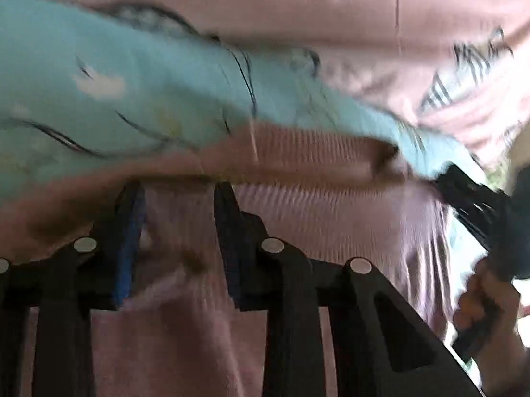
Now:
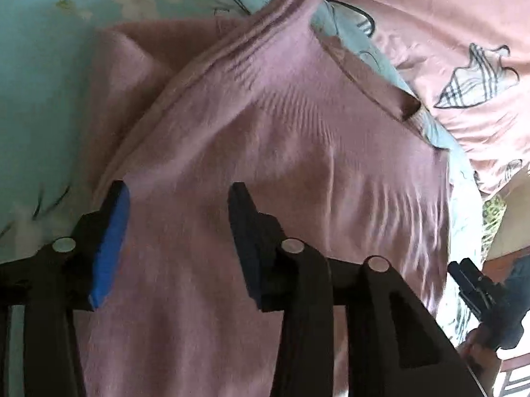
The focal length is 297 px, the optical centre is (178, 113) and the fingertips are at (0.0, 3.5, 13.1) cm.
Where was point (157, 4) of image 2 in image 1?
out of view
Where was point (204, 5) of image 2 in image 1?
[10, 167]
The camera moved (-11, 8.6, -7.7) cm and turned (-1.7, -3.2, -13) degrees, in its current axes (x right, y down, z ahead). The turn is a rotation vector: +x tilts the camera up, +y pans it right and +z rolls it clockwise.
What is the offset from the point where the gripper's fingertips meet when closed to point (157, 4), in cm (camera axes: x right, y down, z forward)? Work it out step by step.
In image 1: out of view, so can't triangulate
Estimated depth ≈ 19.1 cm
Right of the camera ≈ -1.4 cm
Down from the camera ≈ -7.4 cm
Offset = (right, down, depth) - fingertips = (-1.4, -7.4, 19.1) - (0.0, 3.5, 13.1) = (-1.4, -10.9, 6.0) cm
Between the fingers? no
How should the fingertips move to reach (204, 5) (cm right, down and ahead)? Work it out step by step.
In image 1: (10, 167)
Lens distortion: too large to triangulate
Estimated depth ≈ 20.6 cm
Right of the camera ≈ 1.9 cm
Down from the camera ≈ -7.9 cm
Offset = (right, down, depth) - fingertips = (1.9, -7.9, 20.6) - (0.0, 3.5, 13.1) = (1.9, -11.4, 7.5) cm
Between the fingers? no
